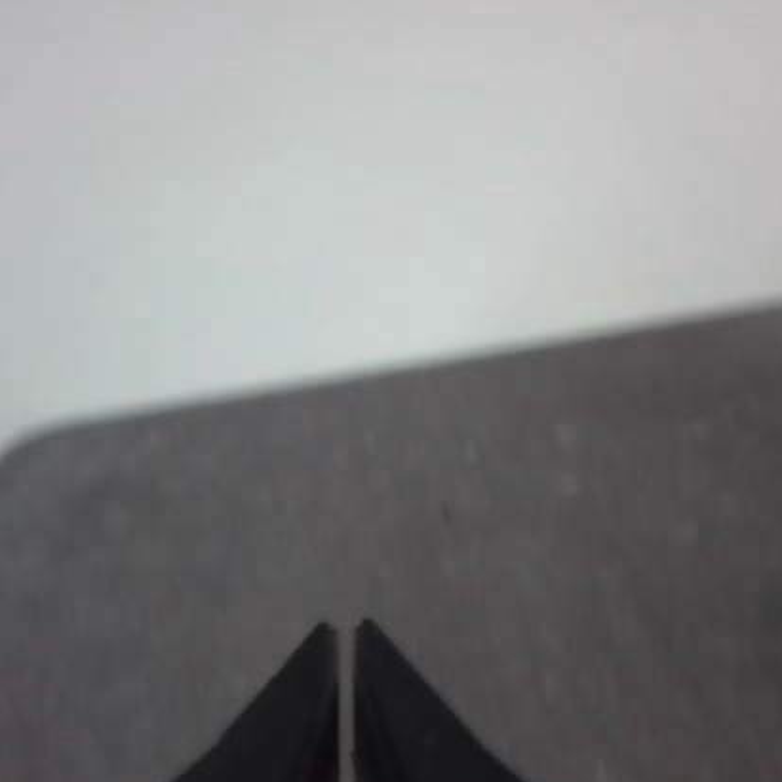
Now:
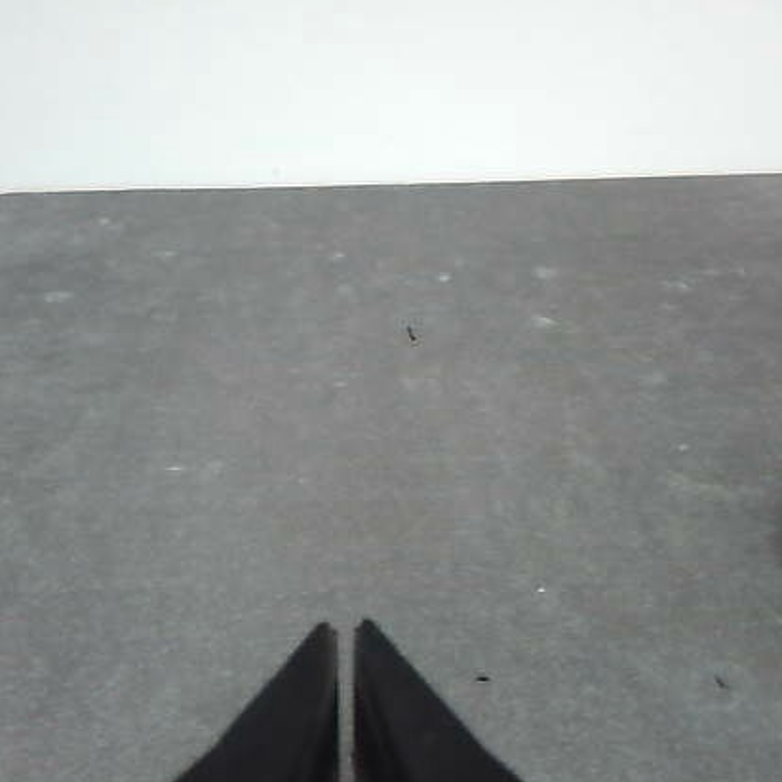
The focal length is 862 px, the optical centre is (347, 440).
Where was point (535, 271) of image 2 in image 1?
[557, 435]
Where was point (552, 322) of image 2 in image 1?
[579, 486]
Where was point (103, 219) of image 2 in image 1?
[154, 436]
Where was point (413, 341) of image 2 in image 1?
[449, 521]
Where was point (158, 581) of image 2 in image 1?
out of view
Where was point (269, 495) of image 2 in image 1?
hidden
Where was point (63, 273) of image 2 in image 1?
[122, 494]
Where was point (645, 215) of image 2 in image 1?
[656, 365]
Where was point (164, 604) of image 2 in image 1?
out of view
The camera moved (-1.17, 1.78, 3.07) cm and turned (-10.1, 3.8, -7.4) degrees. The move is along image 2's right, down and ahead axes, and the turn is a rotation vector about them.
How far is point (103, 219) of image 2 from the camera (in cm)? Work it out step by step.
Match in image 1: (154, 436)
Lens distortion: small
Corrected for the turn = (154, 436) rotated by (10.1, -3.8, 7.4) degrees = (101, 251)
Disparity in y = 251 - 219 = 32 px
Pixels from centre = 251 - 440 = -189 px
Depth = (focal length × move down - pixels from centre × move ahead) / disparity = (862 × 1.78 - (-189) × 3.07) / 32 = (1534.36 - (-580.23)) / 32 = 2114.59 / 32 = 66.1 cm
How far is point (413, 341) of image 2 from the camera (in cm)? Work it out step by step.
Match in image 1: (449, 521)
Lens distortion: small
Corrected for the turn = (449, 521) rotated by (10.1, -3.8, 7.4) degrees = (390, 378)
Disparity in y = 378 - 341 = 37 px
Pixels from centre = 378 - 440 = -62 px
Depth = (focal length × move down - pixels from centre × move ahead) / disparity = (862 × 1.78 - (-62) × 3.07) / 37 = (1534.36 - (-190.34)) / 37 = 1724.7 / 37 = 46.6 cm
